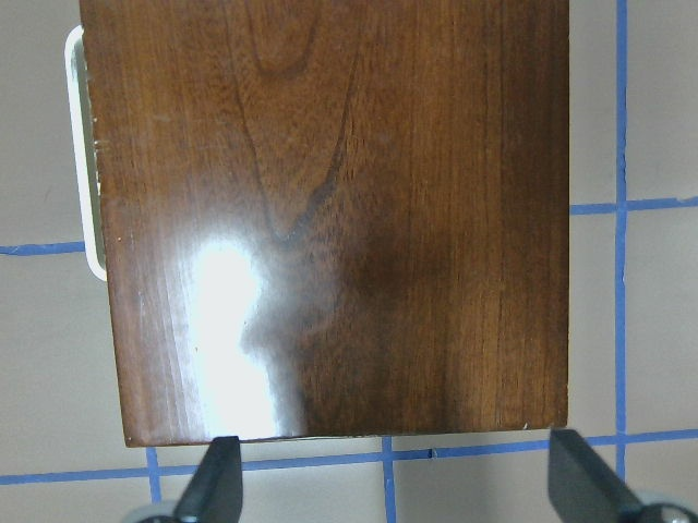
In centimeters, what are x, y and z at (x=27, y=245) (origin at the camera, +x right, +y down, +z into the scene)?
(-32.2, -1.5, 49.6)

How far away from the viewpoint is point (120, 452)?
1.709 feet

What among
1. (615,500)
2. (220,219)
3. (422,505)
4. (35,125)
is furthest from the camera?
(422,505)

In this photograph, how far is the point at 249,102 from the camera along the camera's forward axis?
284mm

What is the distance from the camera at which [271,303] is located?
29.5cm

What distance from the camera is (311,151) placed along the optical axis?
28.7 cm

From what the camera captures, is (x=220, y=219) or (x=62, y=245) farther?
(x=62, y=245)

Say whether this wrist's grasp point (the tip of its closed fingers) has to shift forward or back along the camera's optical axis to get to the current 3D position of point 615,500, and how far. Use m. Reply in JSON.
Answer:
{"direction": "back", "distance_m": 0.050}

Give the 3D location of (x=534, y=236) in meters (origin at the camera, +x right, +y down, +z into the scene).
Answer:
(0.105, -0.014, 0.293)

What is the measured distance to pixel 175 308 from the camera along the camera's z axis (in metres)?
0.294

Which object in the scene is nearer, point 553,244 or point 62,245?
point 553,244

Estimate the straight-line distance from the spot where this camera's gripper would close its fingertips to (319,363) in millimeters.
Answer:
142

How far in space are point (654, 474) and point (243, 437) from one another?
468 millimetres

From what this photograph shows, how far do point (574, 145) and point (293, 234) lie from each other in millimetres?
335

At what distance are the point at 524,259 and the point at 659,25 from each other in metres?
0.350

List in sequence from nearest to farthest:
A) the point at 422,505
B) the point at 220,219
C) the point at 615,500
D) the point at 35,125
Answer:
the point at 615,500, the point at 220,219, the point at 35,125, the point at 422,505

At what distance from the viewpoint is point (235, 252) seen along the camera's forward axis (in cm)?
29.2

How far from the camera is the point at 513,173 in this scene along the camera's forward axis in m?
0.289

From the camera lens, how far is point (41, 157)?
19.15 inches

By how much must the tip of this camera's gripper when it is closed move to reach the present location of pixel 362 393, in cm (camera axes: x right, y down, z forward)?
(-0.7, 2.1, 14.1)

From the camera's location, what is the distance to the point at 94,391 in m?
0.513

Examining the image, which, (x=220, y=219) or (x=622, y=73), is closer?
(x=220, y=219)

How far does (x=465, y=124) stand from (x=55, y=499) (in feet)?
1.820

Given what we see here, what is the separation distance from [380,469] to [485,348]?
11.22 inches

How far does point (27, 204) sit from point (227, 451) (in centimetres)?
46.9

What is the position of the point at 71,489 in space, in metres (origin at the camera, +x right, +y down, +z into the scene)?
(-0.296, 0.240, 0.525)

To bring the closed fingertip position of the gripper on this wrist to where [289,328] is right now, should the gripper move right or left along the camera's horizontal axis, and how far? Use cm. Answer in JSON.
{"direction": "left", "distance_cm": 5.0}
